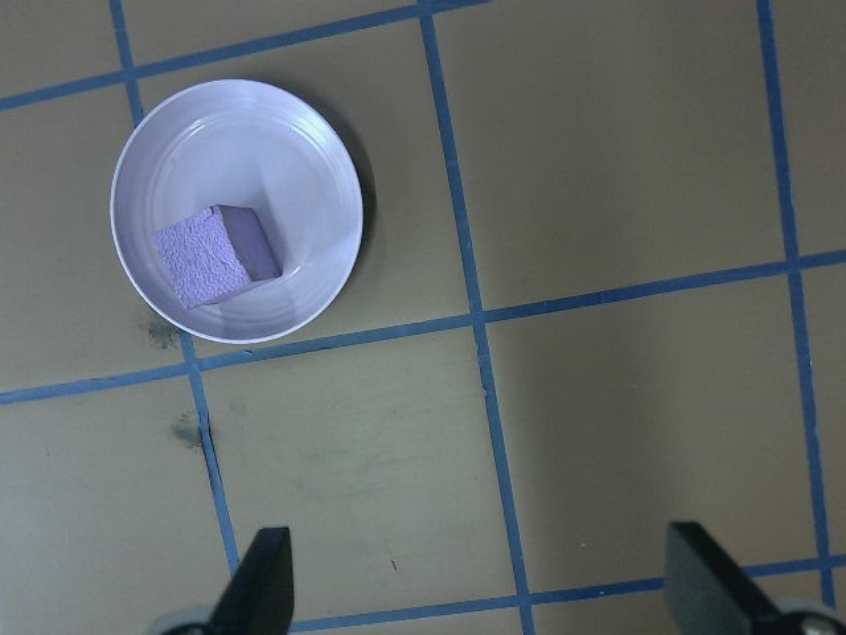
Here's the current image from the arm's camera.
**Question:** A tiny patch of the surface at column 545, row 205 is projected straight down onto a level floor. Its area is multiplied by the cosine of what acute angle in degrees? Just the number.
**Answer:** 0

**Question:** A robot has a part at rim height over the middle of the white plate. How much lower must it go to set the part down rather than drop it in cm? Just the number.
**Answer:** 2.2

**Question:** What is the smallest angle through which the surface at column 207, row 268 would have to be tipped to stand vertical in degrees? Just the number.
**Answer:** 80

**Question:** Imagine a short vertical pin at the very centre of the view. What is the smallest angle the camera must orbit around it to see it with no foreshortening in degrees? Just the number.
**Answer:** 81

